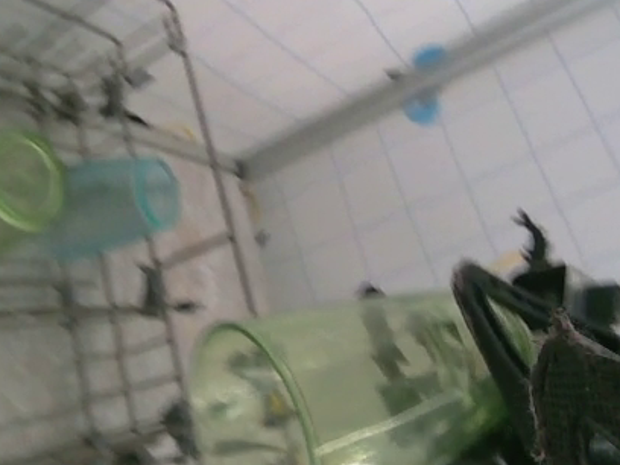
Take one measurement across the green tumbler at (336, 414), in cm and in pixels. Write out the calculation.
True span ≈ 12.4 cm
Endpoints: (198, 438), (496, 388)
Apparent span = √((496 - 198)² + (438 - 388)²) = 302 px
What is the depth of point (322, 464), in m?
0.19
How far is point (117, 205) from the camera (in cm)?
41.9
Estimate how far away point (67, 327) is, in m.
0.50
